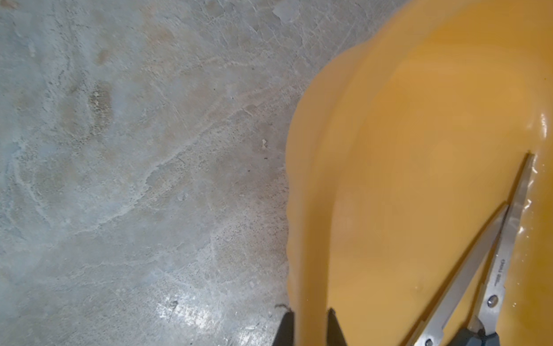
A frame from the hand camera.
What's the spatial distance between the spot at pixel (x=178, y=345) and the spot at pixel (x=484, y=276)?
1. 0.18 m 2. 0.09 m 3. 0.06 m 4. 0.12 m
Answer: 1
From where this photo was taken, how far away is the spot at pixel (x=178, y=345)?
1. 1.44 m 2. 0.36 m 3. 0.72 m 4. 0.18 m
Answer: 4
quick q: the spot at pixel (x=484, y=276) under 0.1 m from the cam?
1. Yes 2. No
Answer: 2
